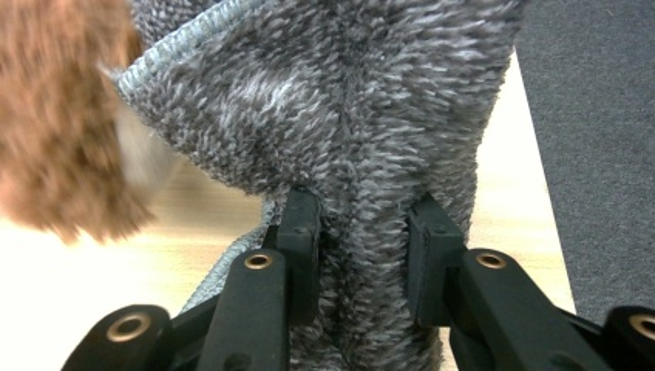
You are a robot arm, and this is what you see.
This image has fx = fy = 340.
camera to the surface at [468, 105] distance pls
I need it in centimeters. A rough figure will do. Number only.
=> 7
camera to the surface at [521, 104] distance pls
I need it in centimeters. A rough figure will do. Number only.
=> 17
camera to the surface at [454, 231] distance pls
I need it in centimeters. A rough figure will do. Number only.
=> 7
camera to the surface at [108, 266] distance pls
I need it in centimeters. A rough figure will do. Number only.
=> 15
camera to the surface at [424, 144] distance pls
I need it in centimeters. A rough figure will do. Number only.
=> 8
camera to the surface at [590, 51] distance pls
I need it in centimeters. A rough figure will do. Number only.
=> 94
